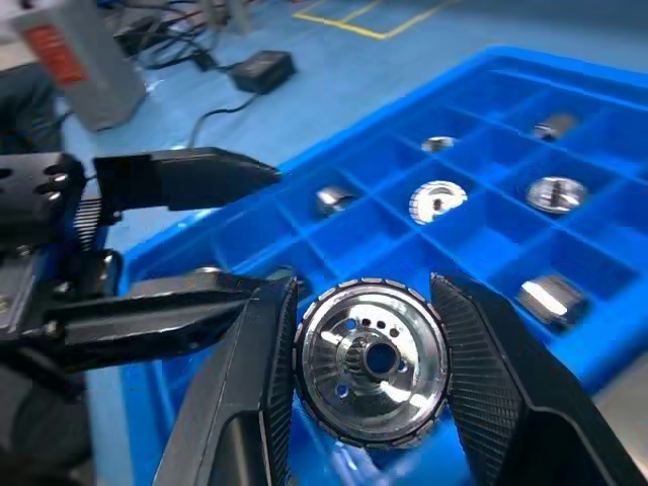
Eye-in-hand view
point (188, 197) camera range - 17.8 centimetres
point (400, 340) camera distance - 9.2 centimetres
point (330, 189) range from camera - 29.8 centimetres
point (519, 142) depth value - 27.7 centimetres
